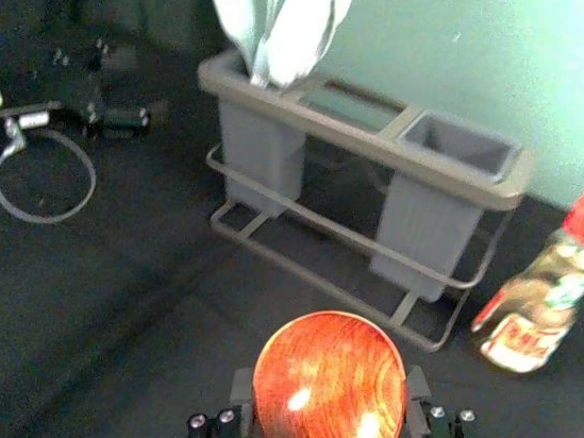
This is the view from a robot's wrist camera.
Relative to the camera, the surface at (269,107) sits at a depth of 0.287 m.
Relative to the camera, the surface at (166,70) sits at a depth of 0.658 m.
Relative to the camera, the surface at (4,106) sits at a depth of 0.347 m.
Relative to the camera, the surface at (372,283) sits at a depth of 0.379 m.
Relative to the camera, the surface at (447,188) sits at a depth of 0.241 m.
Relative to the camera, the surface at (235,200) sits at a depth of 0.442 m.
